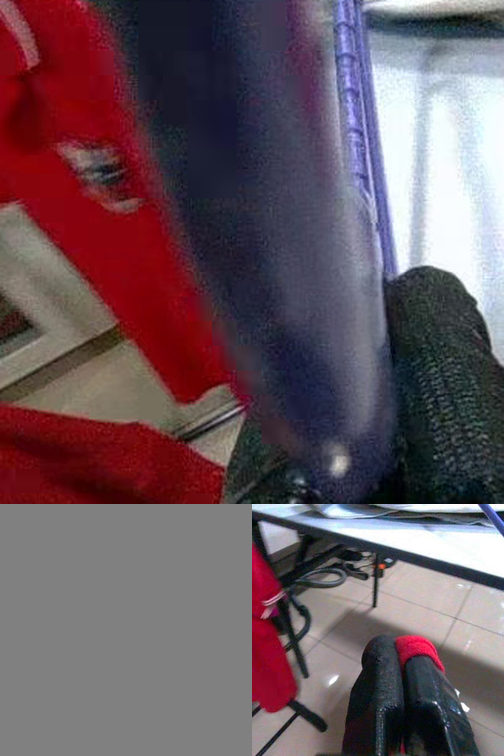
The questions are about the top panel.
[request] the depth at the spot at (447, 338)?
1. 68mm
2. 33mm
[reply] 1.
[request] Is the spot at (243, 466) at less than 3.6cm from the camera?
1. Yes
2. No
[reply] 2.
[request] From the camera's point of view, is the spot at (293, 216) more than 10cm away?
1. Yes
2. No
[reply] 2.
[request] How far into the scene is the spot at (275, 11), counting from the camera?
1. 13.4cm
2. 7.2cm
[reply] 2.
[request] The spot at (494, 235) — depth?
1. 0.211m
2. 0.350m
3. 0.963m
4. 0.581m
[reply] 1.
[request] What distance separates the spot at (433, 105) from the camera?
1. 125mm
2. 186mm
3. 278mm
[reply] 3.
